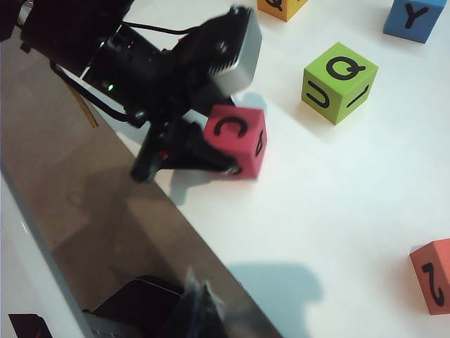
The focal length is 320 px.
The sideways and vertical offset from the gripper's axis to the yellow block seen at (283, 13) is 7.2 cm to the right and 3.4 cm up.
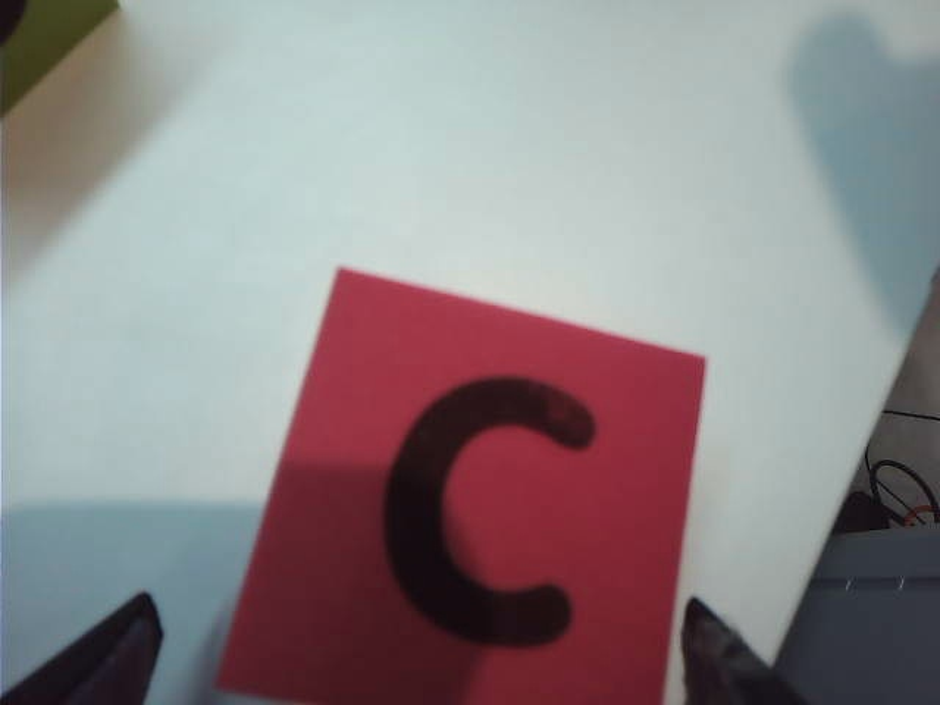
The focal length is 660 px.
The sideways and vertical offset from the gripper's axis to the lime-green block is 7.7 cm to the left and 7.2 cm up.
